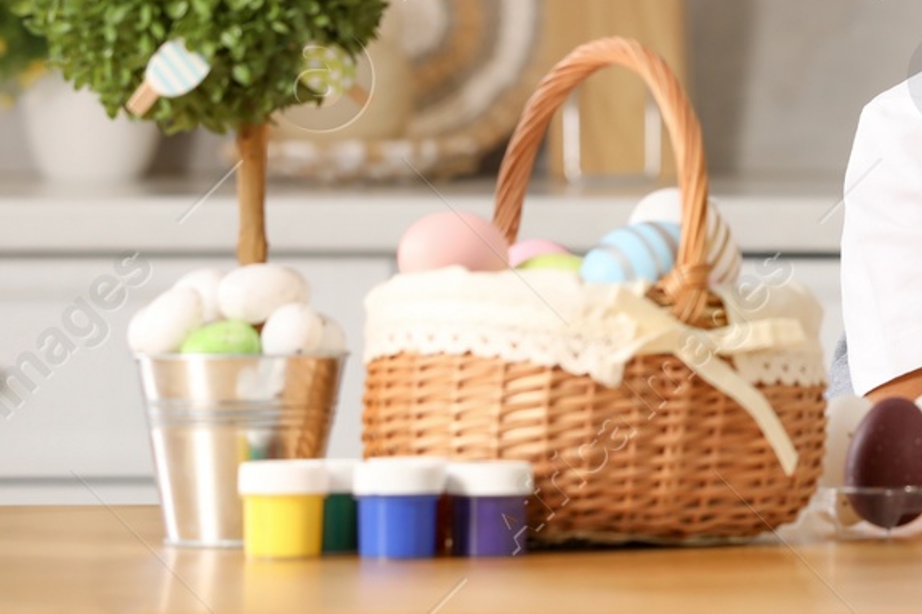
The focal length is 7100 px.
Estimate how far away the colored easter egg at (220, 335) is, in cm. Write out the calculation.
Edge pixels: (181, 343), (261, 343)
Real size ≈ 3.3 cm
Size in pixels = 261 - 181 = 80 px
Distance from the camera = focal length · real size / size in pixels = 7100 · 3.3 / 80 = 292.9 cm
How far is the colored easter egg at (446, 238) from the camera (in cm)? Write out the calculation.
Edge pixels: (398, 246), (508, 242)
Real size ≈ 4.5 cm
Size in pixels = √((508 - 398)² + (246 - 242)²) = 110 px
Distance from the camera = focal length · real size / size in pixels = 7100 · 4.5 / 110 = 290.5 cm
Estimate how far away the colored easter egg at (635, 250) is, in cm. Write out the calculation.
Edge pixels: (583, 256), (675, 256)
Real size ≈ 3.7 cm
Size in pixels = 675 - 583 = 92 px
Distance from the camera = focal length · real size / size in pixels = 7100 · 3.7 / 92 = 285.5 cm
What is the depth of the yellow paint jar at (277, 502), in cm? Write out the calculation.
Edge pixels: (281, 459), (281, 558)
Real size ≈ 4.0 cm
Size in pixels = 558 - 459 = 99 px
Distance from the camera = focal length · real size / size in pixels = 7100 · 4.0 / 99 = 286.9 cm
